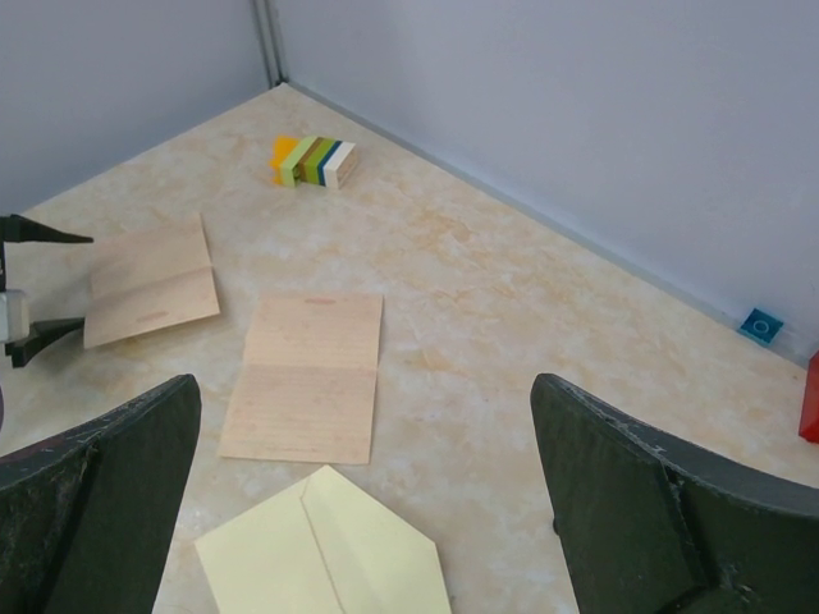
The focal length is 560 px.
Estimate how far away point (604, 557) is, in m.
0.103
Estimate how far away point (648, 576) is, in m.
0.088
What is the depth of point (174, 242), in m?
0.694
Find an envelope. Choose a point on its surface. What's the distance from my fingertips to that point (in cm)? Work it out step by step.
Where the fingertips would meet: at (365, 387), depth ≈ 14.9 cm
Envelope: at (318, 553), depth ≈ 44.8 cm
Ahead = object depth - fingertip depth = 44.8 - 14.9 = 29.9 cm
Right of the fingertips ≈ -4.7 cm
Down from the fingertips ≈ 17.6 cm
Total distance = √(ahead² + right² + down²) = √(29.9² + (-4.7)² + 17.6²) = 35.0 cm
